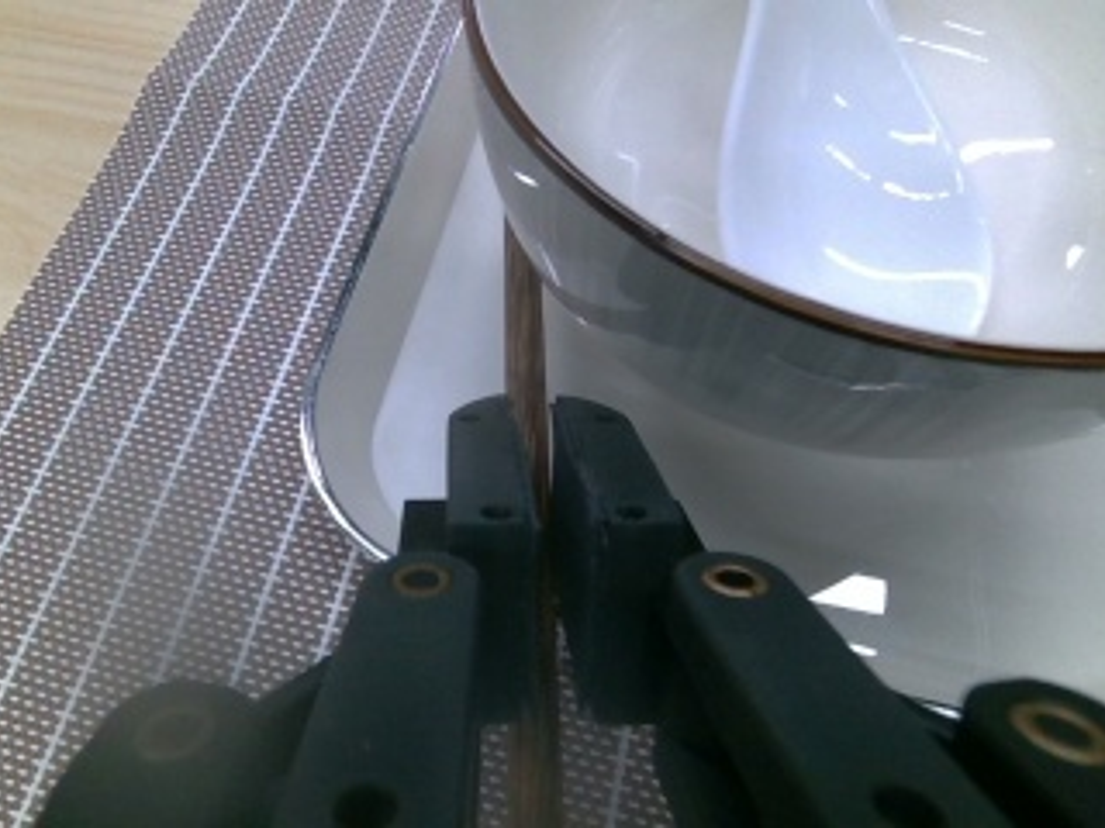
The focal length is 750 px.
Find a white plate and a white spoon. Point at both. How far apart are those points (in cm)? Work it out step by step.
White plate: at (992, 564), depth ≈ 12.3 cm
White spoon: at (851, 208), depth ≈ 12.1 cm
Difference across the image ≈ 6.3 cm
Depth difference = 12.3 − 12.1 = 0.2 cm
Distance = √(difference across the image² + depth difference²) = √(6.3² + 0.2²) = 6.3 cm
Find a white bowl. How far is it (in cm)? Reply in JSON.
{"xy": [1058, 84], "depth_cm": 11.6}
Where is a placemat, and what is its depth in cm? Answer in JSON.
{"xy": [112, 553], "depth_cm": 13.5}
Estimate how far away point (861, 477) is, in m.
0.130
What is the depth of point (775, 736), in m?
0.052
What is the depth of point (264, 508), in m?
0.137
